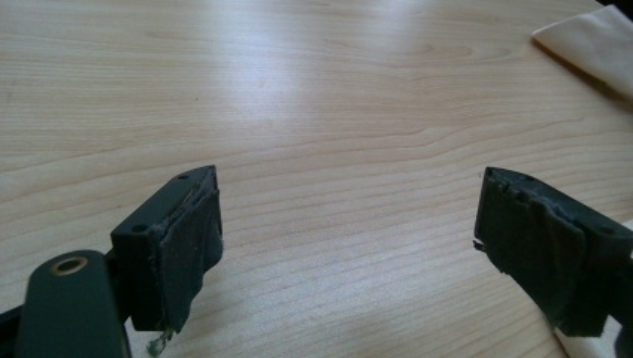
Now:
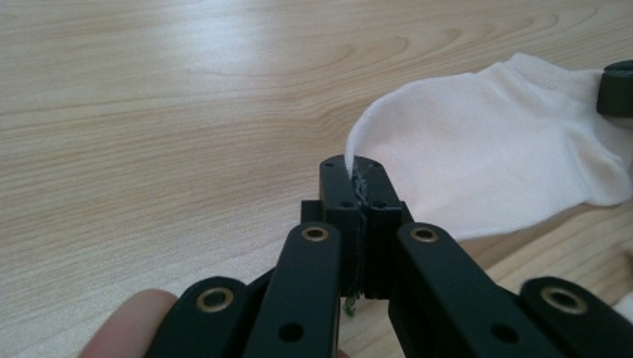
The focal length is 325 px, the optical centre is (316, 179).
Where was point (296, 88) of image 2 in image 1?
[396, 62]
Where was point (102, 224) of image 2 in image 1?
[285, 105]
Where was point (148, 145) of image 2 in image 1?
[306, 73]
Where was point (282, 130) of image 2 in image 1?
[390, 81]
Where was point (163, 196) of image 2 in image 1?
[319, 99]
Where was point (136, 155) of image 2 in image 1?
[300, 76]
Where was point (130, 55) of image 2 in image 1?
[288, 26]
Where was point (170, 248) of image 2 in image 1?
[327, 125]
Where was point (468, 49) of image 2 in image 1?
[516, 62]
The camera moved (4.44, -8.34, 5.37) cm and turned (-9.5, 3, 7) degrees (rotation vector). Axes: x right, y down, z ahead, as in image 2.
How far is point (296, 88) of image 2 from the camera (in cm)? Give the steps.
Match in image 1: (396, 62)
Lens distortion: small
Corrected for the turn = (396, 62) rotated by (9.5, -3, -7) degrees = (365, -10)
Shift in y = -10 - 88 = -98 px
Pixels from centre = -10 - 179 = -189 px
Depth = (focal length × move down - pixels from centre × move ahead) / shift = (325 × (-8.34) - (-189) × 5.37) / (-98) = (-2710.5 - (-1014.93)) / (-98) = -1695.57 / (-98) = 17.3 cm
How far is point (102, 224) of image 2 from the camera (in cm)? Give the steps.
Match in image 1: (285, 105)
Lens distortion: small
Corrected for the turn = (285, 105) rotated by (9.5, -3, -7) degrees = (253, 51)
Shift in y = 51 - 224 = -173 px
Pixels from centre = 51 - 179 = -128 px
Depth = (focal length × move down - pixels from centre × move ahead) / shift = (325 × (-8.34) - (-128) × 5.37) / (-173) = (-2710.5 - (-687.36)) / (-173) = -2023.14 / (-173) = 11.7 cm
